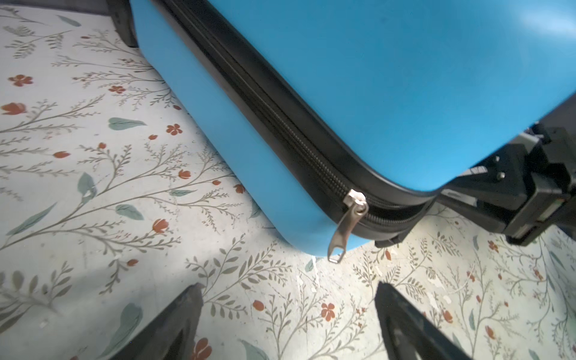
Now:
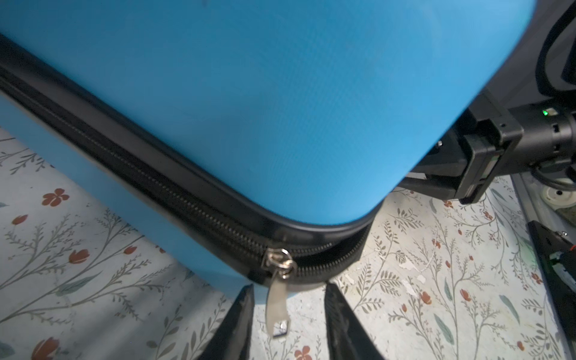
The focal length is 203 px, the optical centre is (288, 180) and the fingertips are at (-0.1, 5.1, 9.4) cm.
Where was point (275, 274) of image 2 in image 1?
[351, 209]
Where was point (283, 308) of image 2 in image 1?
[343, 243]
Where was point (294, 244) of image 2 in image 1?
[370, 194]
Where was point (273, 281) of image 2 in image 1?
[347, 215]
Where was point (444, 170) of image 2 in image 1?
[499, 200]
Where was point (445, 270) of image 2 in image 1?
[474, 302]
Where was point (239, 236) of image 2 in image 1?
[330, 173]
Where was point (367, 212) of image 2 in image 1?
[430, 190]
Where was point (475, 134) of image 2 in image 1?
[543, 175]
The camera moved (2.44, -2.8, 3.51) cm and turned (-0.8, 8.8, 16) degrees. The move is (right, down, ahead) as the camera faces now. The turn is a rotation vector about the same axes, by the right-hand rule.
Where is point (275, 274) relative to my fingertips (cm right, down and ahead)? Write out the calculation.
Match in image 1: (351, 209)
Lens distortion: small
With the camera's turn undone = (351, 209) rotated by (0.8, -8.8, -16) degrees = (323, 192)
Parallax in y = 192 - 274 = -82 px
Pixels from centre = 192 - 180 = 12 px
Depth = (focal length * move down - pixels from centre * move ahead) / parallax = (203 * (-2.8) - 12 * 3.51) / (-82) = (-568.4 - 42.12) / (-82) = -610.52 / (-82) = 7.4 cm
Right of the camera ≈ -0.5 cm
Down from the camera ≈ 3.2 cm
Offset = (right, down, depth) - fingertips = (-0.5, 3.2, 7.4) - (-0.1, 5.1, 9.4) = (-0.4, -1.9, -2.0) cm
Between the fingers? no
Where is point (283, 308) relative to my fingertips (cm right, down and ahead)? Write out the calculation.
Match in image 1: (343, 243)
Lens distortion: small
With the camera's turn undone = (343, 243) rotated by (0.8, -8.8, -16) degrees = (325, 225)
Parallax in y = 225 - 308 = -83 px
Pixels from centre = 225 - 180 = 45 px
Depth = (focal length * move down - pixels from centre * move ahead) / parallax = (203 * (-2.8) - 45 * 3.51) / (-83) = (-568.4 - 157.95) / (-83) = -726.35 / (-83) = 8.8 cm
Right of the camera ≈ -0.2 cm
Down from the camera ≈ 5.2 cm
Offset = (right, down, depth) - fingertips = (-0.2, 5.2, 8.8) - (-0.1, 5.1, 9.4) = (-0.1, 0.1, -0.6) cm
Between the fingers? yes
